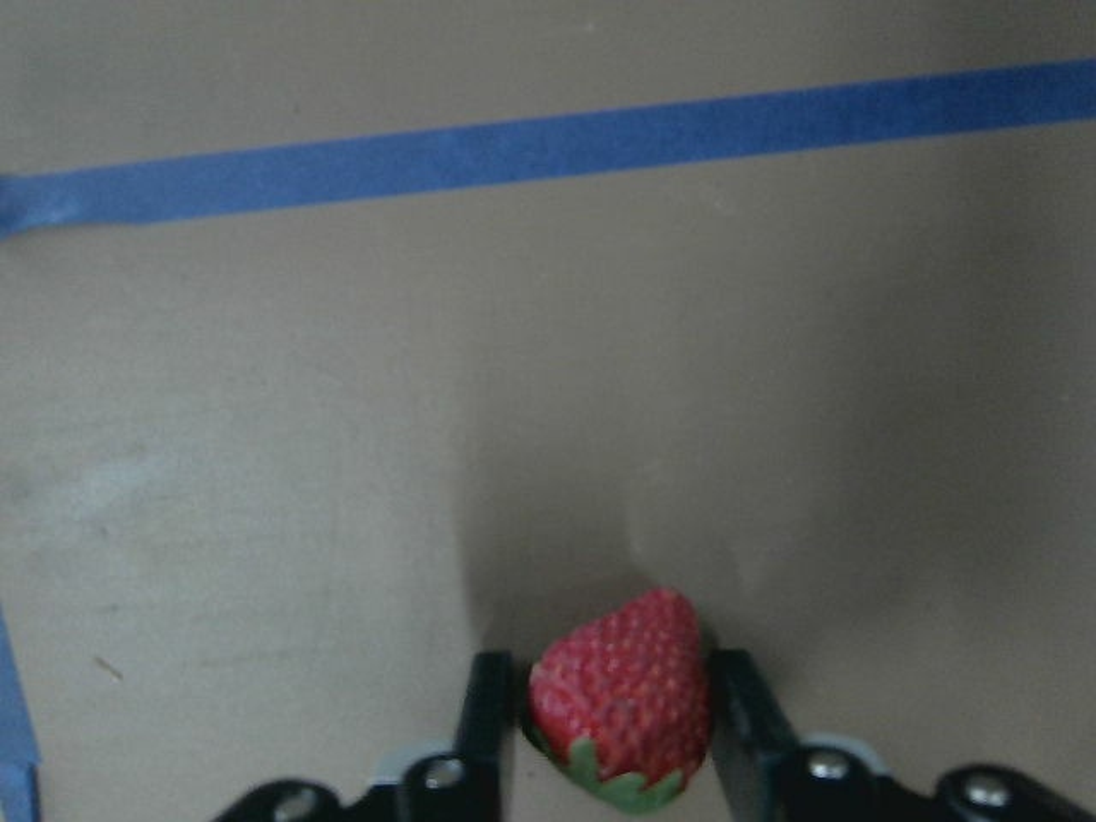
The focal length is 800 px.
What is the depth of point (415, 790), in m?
0.109
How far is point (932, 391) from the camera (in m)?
0.147
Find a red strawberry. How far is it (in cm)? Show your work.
Pixel: (619, 692)
Opposite edges: (549, 752), (704, 673)
Span in pixels = √((704 - 549)² + (752 - 673)²) = 174 px
Physical span ≈ 3.1 cm
Depth = focal length × physical span / span in pixels = 800 × 3.1 / 174 = 14.3 cm
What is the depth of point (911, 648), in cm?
15.8
